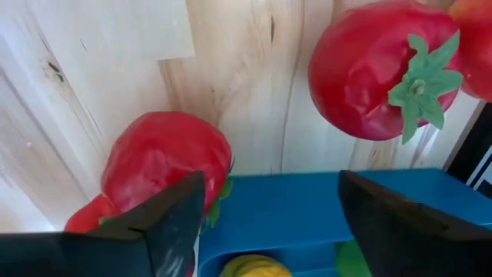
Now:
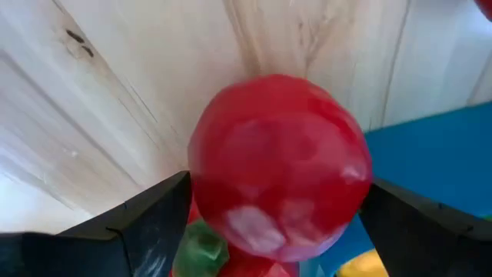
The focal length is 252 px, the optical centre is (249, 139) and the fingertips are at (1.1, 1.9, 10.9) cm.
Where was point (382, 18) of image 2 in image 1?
[272, 96]
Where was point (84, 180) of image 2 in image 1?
[32, 167]
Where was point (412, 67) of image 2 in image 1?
[300, 133]
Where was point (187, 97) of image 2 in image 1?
[126, 122]
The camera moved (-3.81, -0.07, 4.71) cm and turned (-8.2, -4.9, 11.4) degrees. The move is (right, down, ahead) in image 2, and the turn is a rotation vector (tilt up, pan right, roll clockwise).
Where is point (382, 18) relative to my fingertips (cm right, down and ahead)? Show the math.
In image 1: (272, 96)
Lens distortion: small
Corrected for the turn = (272, 96) rotated by (8.2, 4.9, -11.4) degrees = (282, 51)
Shift in x = 282 - 382 = -100 px
Pixels from centre = 282 - 249 = 33 px
Depth = (focal length * move right - pixels from centre * move ahead) / shift = (252 * (-3.81) - 33 * 4.71) / (-100) = (-960.12 - 155.43) / (-100) = -1115.55 / (-100) = 11.2 cm
Right of the camera: about 6.0 cm
Down from the camera: about -5.5 cm
From the fingertips = (right, down, depth) - fingertips = (6.0, -5.5, 11.2) - (1.1, 1.9, 10.9) = (4.9, -7.4, 0.3) cm
Would the fingertips close on that exact spot? no
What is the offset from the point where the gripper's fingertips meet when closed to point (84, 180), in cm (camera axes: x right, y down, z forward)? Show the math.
In image 1: (32, 167)
Lens distortion: small, but there's too little parallax to triangulate reliably
Depth by eye: about 12.8 cm
Right of the camera = (x - centre x) * depth / focal length = (84 - 249) * 12.8 / 252 = -8.4 cm
Down from the camera = (y - centre y) * depth / focal length = (180 - 139) * 12.8 / 252 = 2.1 cm
From the fingertips = (right, down, depth) - fingertips = (-8.4, 2.1, 12.8) - (1.1, 1.9, 10.9) = (-9.5, 0.2, 1.9) cm
Would the fingertips close on that exact spot? no
